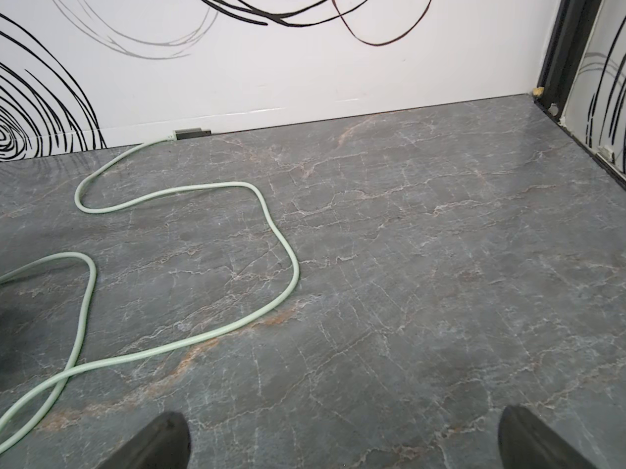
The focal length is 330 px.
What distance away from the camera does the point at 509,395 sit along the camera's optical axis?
16.8cm

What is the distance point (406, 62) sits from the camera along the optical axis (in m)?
0.41

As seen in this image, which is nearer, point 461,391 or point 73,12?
point 461,391

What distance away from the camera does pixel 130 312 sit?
0.26 metres

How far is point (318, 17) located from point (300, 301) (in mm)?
324

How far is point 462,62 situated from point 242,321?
1.292 feet

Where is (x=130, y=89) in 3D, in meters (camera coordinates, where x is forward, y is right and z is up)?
(0.462, -0.238, 0.180)

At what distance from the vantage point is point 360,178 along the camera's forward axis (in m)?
0.32

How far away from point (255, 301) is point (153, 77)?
0.35 m

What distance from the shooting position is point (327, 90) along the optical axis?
0.44 m

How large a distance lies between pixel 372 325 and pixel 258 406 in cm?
8.0

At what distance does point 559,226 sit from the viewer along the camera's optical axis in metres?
0.24

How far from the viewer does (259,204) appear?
12.70 inches

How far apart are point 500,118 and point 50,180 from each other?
1.735ft

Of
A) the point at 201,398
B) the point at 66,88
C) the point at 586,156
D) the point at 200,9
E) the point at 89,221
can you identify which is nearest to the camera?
the point at 201,398

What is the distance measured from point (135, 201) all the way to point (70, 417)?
20.3 centimetres

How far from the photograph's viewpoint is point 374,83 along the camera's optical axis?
0.43 metres

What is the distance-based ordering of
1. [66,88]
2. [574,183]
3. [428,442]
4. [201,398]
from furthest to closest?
[66,88] → [574,183] → [201,398] → [428,442]

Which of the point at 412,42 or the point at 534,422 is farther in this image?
the point at 412,42

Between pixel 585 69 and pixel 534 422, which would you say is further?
pixel 585 69

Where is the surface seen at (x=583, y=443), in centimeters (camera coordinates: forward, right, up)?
(14.8, 13.0, -9.4)

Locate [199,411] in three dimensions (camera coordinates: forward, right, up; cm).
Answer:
(19.6, -6.4, -9.5)

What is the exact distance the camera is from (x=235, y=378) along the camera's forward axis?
205 mm
